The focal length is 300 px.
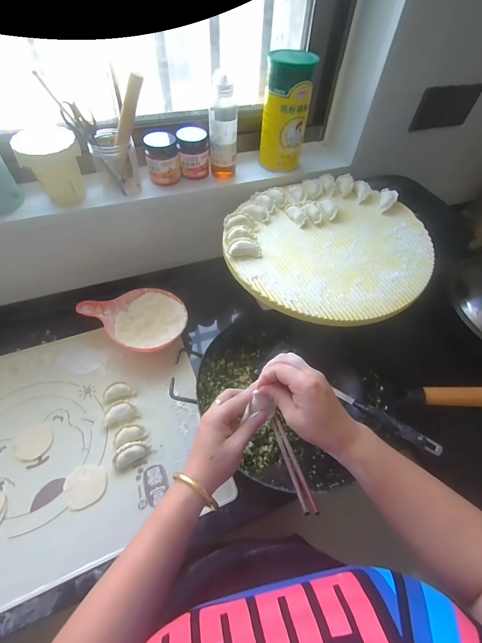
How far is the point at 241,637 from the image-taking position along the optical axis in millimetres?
190

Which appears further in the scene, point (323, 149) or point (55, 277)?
point (323, 149)

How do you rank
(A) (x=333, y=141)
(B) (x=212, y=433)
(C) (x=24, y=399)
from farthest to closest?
1. (A) (x=333, y=141)
2. (C) (x=24, y=399)
3. (B) (x=212, y=433)

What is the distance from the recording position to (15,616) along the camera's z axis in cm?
41.4

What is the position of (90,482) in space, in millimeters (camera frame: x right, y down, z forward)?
(-255, 274, 510)

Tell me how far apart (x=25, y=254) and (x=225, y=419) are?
630 millimetres

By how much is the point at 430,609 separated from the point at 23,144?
0.787 metres

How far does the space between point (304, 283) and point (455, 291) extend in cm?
39.7

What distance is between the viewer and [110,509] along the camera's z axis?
19.29 inches

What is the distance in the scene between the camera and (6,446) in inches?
21.39

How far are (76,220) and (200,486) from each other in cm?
69.9

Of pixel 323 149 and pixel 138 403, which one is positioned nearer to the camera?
pixel 138 403

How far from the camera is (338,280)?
1.766ft

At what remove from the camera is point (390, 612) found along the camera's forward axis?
19.4 cm

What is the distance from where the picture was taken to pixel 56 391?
1.992 ft

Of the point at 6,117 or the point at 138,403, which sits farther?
the point at 6,117

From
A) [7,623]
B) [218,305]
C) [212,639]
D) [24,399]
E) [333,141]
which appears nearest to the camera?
[212,639]

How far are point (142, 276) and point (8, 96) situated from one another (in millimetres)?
544

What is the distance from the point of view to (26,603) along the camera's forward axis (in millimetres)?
422

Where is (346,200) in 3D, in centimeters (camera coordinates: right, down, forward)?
(23.8, -27.4, 67.6)

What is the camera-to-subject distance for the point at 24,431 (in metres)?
0.559

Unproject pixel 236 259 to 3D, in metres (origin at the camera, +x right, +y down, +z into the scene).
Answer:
(-0.008, -0.116, 0.558)

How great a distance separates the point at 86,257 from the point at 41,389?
1.135ft
